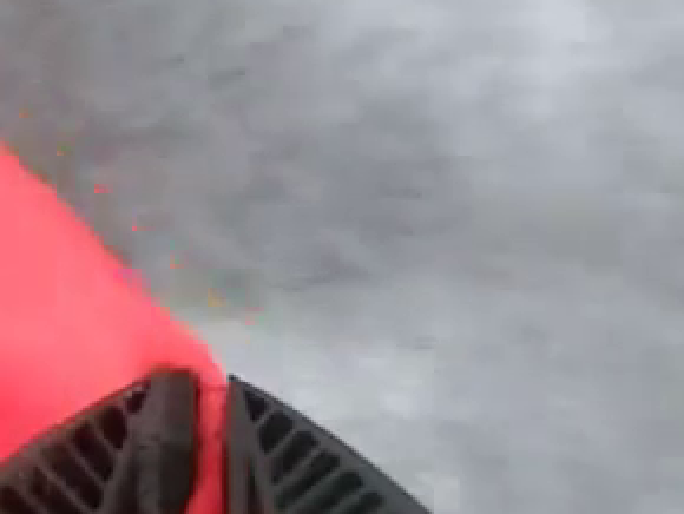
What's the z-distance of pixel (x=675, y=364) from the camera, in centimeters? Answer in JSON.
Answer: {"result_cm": 25.2}
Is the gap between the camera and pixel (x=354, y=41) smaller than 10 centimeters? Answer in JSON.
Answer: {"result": false}
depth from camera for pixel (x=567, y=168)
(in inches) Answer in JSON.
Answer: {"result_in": 9.3}
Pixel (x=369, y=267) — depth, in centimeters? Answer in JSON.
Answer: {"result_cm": 23.1}
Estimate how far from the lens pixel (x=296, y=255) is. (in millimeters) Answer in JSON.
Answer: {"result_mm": 227}
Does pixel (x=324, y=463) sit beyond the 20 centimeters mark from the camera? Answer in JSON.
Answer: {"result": false}
